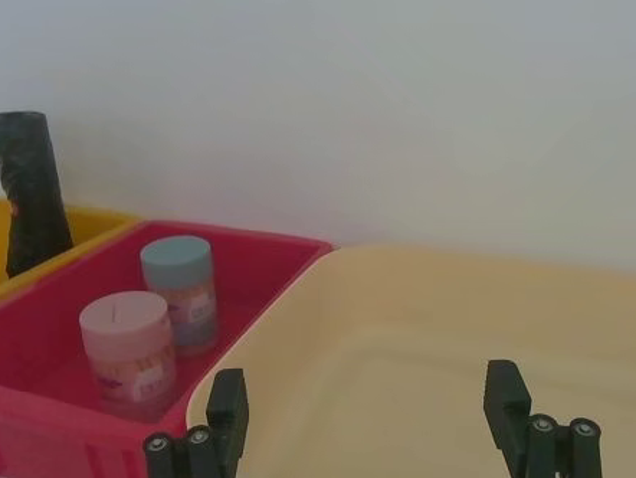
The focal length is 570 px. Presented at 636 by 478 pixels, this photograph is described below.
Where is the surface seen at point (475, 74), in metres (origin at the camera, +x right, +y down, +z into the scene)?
(0.104, -0.108, 0.376)

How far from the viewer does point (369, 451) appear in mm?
335

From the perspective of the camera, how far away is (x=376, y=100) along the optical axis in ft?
1.34

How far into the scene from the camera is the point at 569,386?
14.93 inches

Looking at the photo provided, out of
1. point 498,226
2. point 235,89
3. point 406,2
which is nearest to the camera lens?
point 406,2

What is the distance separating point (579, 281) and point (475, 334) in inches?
3.32

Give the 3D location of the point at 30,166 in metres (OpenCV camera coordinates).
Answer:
(-0.225, -0.057, 0.458)

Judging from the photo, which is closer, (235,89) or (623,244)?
(623,244)

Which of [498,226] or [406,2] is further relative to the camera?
[498,226]

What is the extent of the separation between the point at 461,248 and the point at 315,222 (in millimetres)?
119

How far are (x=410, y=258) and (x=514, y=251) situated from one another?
7.7 cm

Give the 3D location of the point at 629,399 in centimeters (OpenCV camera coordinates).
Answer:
(21.0, 10.8, 36.4)

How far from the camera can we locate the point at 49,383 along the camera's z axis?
15.52 inches

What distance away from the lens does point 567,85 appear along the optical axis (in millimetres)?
356

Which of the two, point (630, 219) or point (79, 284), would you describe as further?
point (79, 284)

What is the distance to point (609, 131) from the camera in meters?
0.36

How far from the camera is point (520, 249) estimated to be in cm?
41.3

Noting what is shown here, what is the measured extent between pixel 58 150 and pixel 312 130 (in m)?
0.26

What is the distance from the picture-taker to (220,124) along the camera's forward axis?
18.32 inches

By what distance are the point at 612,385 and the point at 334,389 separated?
194mm

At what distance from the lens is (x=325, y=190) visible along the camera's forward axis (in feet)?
1.48

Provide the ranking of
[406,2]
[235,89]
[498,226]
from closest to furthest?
[406,2], [498,226], [235,89]

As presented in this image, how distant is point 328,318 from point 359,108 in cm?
15.5
